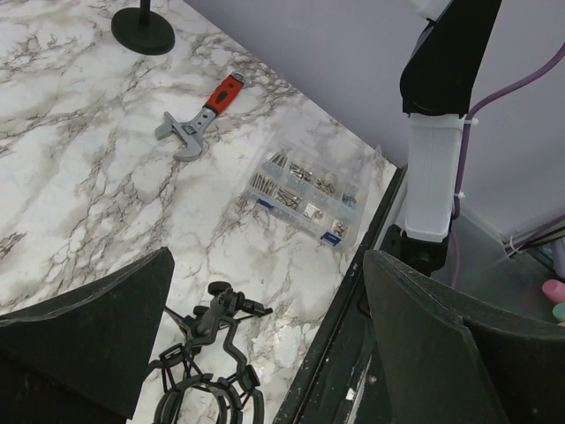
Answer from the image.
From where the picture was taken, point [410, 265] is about 50 centimeters away.
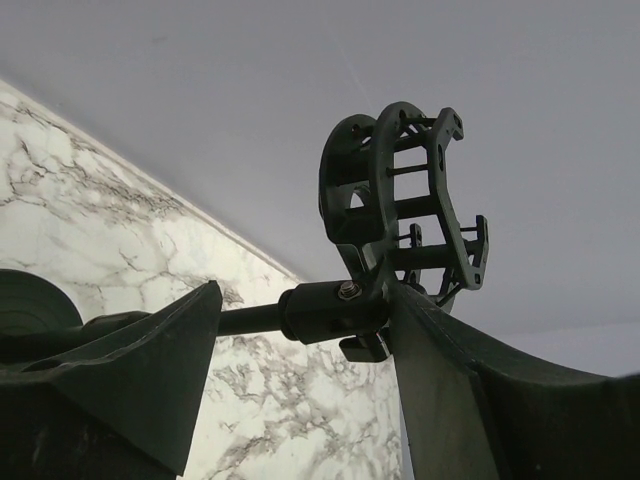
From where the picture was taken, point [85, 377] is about 6 centimeters away.
